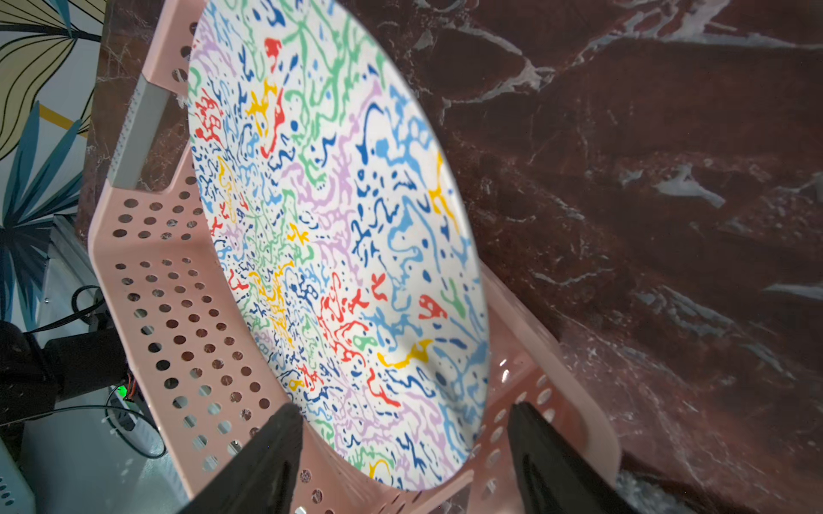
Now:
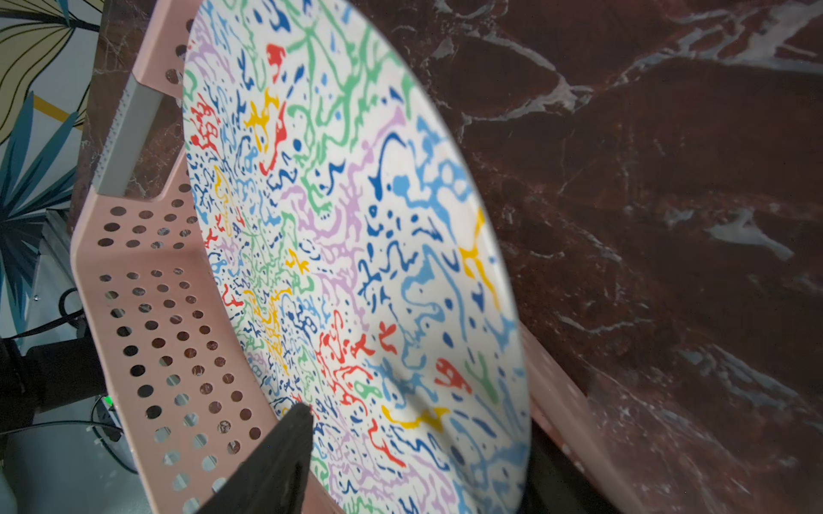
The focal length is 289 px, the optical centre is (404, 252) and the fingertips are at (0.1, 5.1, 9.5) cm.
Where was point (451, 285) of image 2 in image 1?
[425, 225]
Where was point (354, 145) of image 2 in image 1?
[342, 119]
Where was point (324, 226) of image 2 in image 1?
[320, 196]
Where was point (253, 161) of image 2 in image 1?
[255, 146]
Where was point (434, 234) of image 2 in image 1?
[410, 185]
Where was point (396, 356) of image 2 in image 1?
[387, 302]
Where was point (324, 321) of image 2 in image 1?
[324, 285]
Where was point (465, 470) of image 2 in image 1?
[447, 390]
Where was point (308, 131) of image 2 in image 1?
[303, 112]
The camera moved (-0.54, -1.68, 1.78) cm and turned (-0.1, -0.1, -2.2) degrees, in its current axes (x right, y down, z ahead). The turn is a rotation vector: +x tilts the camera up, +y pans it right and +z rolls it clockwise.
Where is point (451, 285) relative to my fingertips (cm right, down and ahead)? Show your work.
Match in image 1: (425, 225)
Lens distortion: small, but non-square pixels can throw off triangulation
Depth by eye ≈ 7.7 cm
Right of the camera = (x − centre x) × depth / focal length = (451 − 404) × 7.7 / 289 = 1.3 cm
Down from the camera = (y − centre y) × depth / focal length = (285 − 252) × 7.7 / 289 = 0.9 cm
From the fingertips = (right, down, depth) − fingertips = (1.3, 0.9, 7.7) − (0.1, 5.1, 9.5) = (1.2, -4.2, -1.8) cm
If I closed now, would that point be between the fingertips? no
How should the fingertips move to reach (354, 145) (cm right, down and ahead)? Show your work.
Match in image 1: (342, 119)
Lens distortion: small, but non-square pixels can throw off triangulation
Depth by eye ≈ 8.9 cm
Right of the camera ≈ -1.6 cm
Down from the camera ≈ -3.1 cm
From the fingertips = (right, down, depth) − fingertips = (-1.6, -3.1, 8.9) − (0.1, 5.1, 9.5) = (-1.7, -8.2, -0.6) cm
If I closed now, would that point be between the fingertips? no
